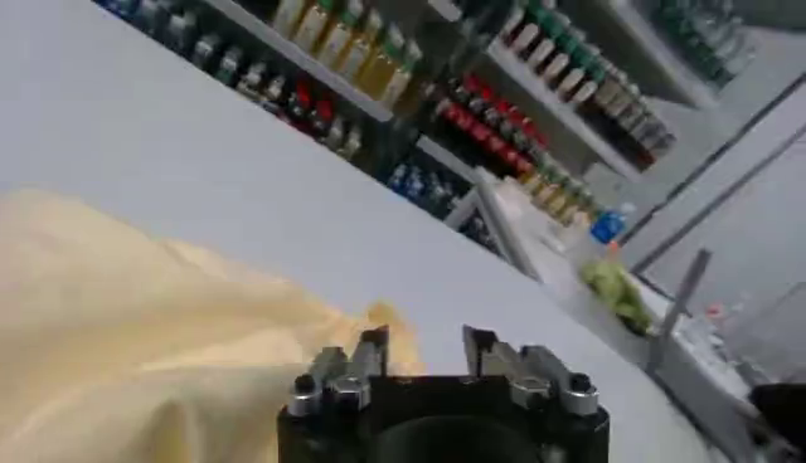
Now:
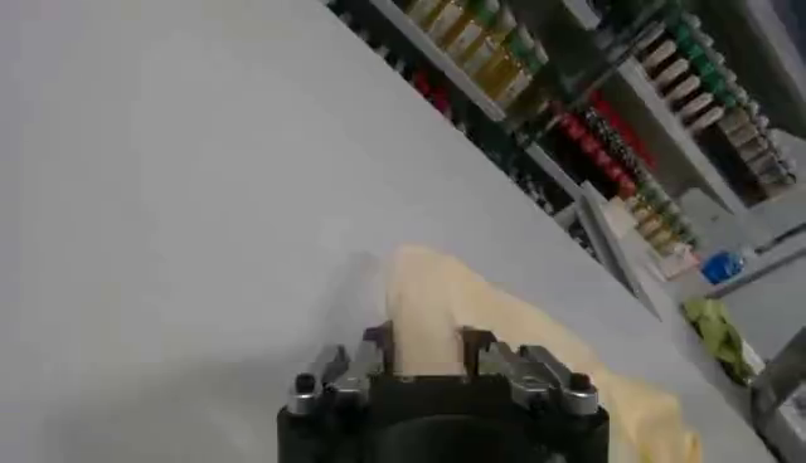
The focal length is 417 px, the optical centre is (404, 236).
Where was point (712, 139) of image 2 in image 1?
[593, 111]
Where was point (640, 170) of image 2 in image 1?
[535, 150]
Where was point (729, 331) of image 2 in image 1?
[627, 287]
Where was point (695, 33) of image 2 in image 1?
[554, 14]
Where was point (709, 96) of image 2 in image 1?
[580, 71]
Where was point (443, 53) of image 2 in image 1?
[318, 63]
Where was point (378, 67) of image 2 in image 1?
[157, 57]
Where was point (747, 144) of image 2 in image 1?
[624, 111]
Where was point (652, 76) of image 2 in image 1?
[524, 59]
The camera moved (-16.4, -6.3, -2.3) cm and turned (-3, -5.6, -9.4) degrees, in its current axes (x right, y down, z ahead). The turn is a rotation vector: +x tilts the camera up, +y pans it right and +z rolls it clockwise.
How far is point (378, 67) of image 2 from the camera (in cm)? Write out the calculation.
In image 1: (157, 57)
Lens distortion: small
Without the rotation = (157, 57) rotated by (3, 5.6, 9.4) degrees = (236, 6)
Shift in x = 236 - 378 = -142 px
Pixels from centre = 236 - 404 = -168 px
Depth = (focal length × move right - pixels from centre × move ahead) / shift = (417 × (-16.4) - (-168) × (-2.3)) / (-142) = (-6838.8 - 386.4) / (-142) = -7225.2 / (-142) = 50.9 cm
